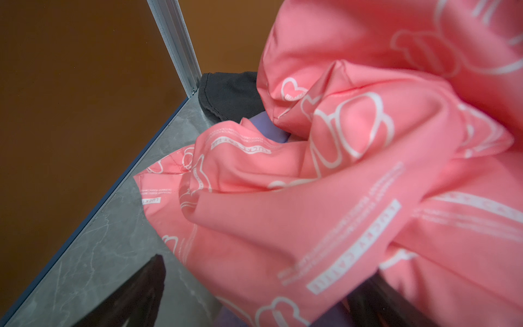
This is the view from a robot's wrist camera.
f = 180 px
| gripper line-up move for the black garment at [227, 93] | 4.8 cm to the left, 3.8 cm up |
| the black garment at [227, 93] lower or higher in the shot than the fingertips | higher |
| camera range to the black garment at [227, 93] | 34.5 cm |
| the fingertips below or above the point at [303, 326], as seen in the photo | above |
